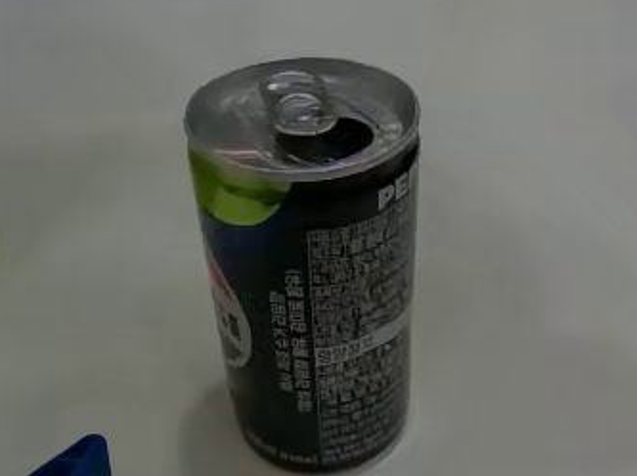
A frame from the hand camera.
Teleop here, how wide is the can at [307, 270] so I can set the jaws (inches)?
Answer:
Looks like 1.9 in.
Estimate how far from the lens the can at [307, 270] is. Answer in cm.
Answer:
That's 16.4 cm.
